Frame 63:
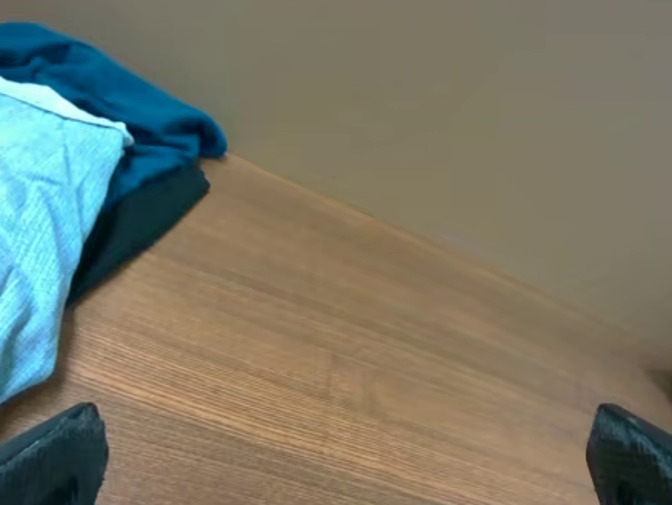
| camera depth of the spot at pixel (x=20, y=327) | 246 mm |
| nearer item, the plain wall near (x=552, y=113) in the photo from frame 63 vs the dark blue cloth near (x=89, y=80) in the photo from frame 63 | the dark blue cloth |
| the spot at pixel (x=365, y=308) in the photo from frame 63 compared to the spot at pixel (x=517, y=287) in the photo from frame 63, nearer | the spot at pixel (x=365, y=308) in the photo from frame 63 |
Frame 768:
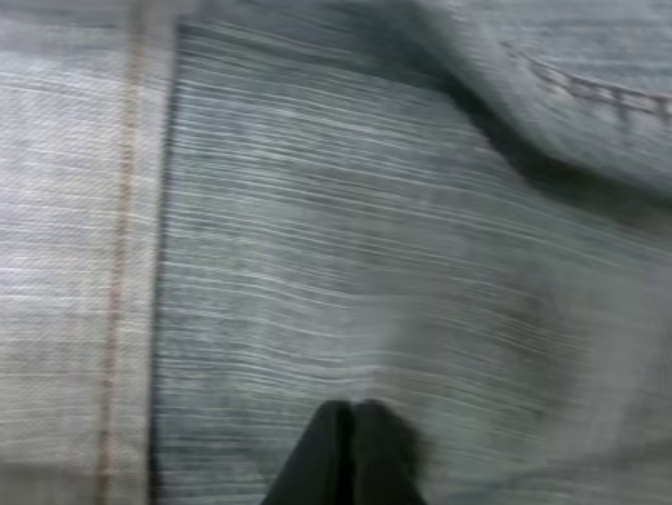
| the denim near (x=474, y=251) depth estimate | 99 mm |
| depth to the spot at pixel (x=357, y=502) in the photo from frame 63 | 292 mm |
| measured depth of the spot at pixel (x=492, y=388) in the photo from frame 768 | 101 mm |
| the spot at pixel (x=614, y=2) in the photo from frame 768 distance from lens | 99 mm |
